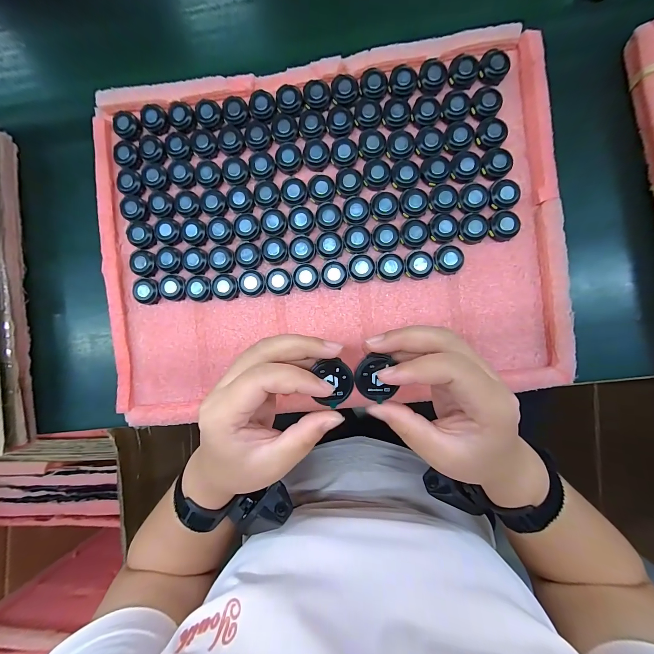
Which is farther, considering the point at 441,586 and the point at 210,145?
the point at 210,145

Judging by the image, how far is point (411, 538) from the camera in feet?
0.78

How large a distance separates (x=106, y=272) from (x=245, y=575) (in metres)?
0.33

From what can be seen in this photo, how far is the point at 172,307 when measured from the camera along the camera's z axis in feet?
1.10

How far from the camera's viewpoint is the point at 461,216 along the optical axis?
0.31m

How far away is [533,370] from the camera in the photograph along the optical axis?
0.30 m

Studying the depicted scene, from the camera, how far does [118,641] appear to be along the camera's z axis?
0.20 meters

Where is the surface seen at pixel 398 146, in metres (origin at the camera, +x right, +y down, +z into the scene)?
(0.075, -0.192, 0.308)

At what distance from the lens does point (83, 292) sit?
1.375ft

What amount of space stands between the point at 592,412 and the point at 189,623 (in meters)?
0.75

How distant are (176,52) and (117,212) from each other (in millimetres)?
306

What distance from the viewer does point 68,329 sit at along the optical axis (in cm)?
40.0

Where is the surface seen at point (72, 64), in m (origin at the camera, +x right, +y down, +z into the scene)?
(-0.358, -0.370, 0.408)

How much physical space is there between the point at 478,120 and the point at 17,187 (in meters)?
0.55

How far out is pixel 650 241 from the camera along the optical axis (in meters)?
0.31

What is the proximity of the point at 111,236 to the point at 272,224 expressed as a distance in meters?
0.19

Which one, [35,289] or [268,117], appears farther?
[35,289]

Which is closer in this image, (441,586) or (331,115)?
(441,586)

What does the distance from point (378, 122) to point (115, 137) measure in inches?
12.02

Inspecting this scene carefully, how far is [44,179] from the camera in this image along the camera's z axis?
0.38 m

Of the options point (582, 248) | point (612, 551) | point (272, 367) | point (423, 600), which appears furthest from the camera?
point (582, 248)

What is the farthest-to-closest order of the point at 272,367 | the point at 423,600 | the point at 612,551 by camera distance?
the point at 612,551 > the point at 423,600 > the point at 272,367

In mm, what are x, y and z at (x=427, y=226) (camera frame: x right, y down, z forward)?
(107, -106, 307)
